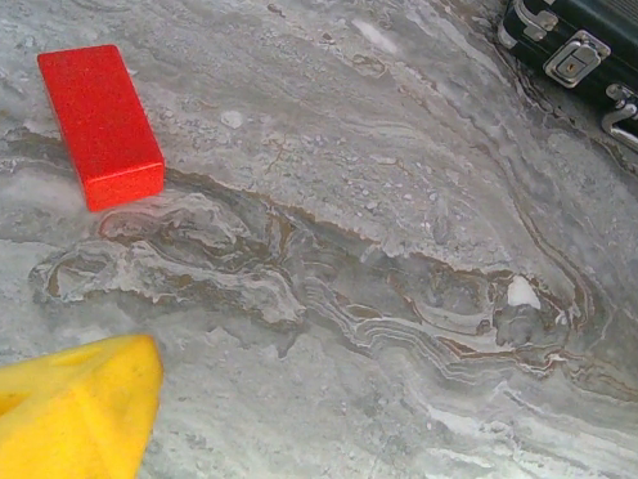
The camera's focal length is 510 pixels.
### Can you say whether the black case seen at x=625, y=14 must move left to come in line with the gripper, which is not moving?
A. Yes B. No
A. Yes

### In the image, is the black case seen at x=625, y=14 down or up with respect to the red block seen at x=102, y=119?
A. down B. up
B. up

### Can you tell if the red block seen at x=102, y=119 is to the left of your hand?
A. No B. Yes
B. Yes

### i need to know: does the black case seen at x=625, y=14 go farther from the camera or closer to the camera when it's moved to the red block seen at x=102, y=119?
A. closer B. farther
A. closer

